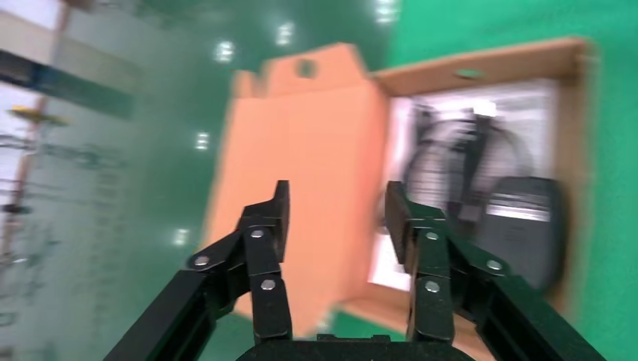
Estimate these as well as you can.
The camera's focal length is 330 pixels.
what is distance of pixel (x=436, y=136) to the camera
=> 12.1 inches
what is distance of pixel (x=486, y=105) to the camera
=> 11.1 inches
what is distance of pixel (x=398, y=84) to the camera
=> 12.5 inches
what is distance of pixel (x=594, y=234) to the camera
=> 8.9 inches
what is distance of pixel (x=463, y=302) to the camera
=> 4.4 inches
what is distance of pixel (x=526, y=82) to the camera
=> 10.5 inches
